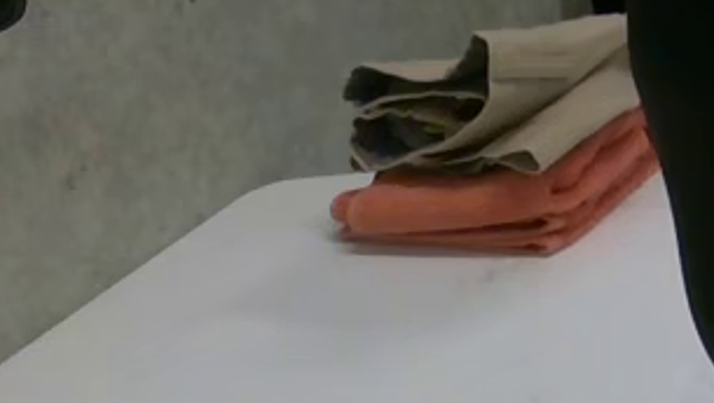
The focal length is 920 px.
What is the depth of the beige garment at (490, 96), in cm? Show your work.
True size ≈ 8.4 cm
Endpoints: (481, 33), (500, 165)
Size in pixels = √((500 - 481)² + (165 - 33)²) = 133 px
Depth = focal length × true size / size in pixels = 920 × 8.4 / 133 = 58.1 cm
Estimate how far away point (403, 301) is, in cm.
61.8
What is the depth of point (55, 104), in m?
0.819
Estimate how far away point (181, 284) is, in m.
0.801
